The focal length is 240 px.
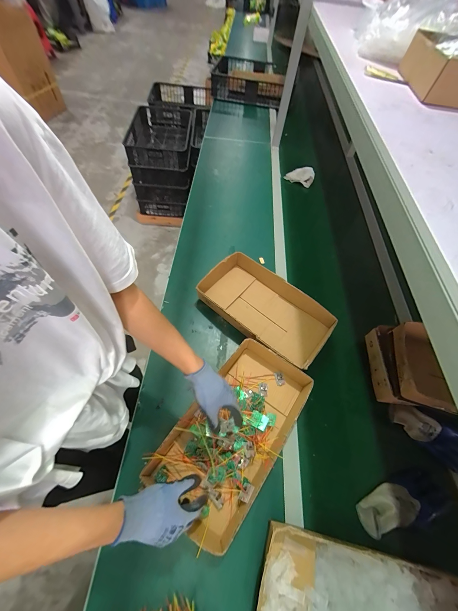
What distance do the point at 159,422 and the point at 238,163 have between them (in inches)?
49.63

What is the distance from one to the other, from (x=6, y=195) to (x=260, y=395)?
643 millimetres

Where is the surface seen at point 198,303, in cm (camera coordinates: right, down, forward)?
(-10.4, -0.8, 82.3)

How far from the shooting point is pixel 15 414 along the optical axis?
0.312 metres

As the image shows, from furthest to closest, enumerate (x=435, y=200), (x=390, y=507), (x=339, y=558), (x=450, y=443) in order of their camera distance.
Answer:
(x=450, y=443), (x=390, y=507), (x=339, y=558), (x=435, y=200)

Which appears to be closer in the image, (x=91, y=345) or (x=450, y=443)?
(x=91, y=345)

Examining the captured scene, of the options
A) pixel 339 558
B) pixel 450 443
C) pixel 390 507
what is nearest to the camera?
pixel 339 558

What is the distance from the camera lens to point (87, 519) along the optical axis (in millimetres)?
340

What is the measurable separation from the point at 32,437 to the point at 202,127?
2151 mm

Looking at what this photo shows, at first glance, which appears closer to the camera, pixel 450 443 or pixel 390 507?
pixel 390 507

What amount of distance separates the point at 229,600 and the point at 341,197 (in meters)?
1.746

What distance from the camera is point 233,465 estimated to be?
0.554m

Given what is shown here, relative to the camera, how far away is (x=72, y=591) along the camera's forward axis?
980 mm

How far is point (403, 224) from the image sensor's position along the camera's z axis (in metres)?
0.333

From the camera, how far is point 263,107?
5.212 feet

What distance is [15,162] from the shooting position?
198 millimetres

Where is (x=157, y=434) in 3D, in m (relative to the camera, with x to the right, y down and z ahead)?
(-0.183, 0.331, 0.615)

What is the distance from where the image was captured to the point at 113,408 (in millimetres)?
466

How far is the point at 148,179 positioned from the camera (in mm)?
1655

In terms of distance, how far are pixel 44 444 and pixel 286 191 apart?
131.7 centimetres

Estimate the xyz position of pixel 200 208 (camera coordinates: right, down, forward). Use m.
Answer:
(-0.131, -0.442, 1.095)

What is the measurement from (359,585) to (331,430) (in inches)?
11.27

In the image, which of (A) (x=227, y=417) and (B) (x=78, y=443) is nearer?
(B) (x=78, y=443)
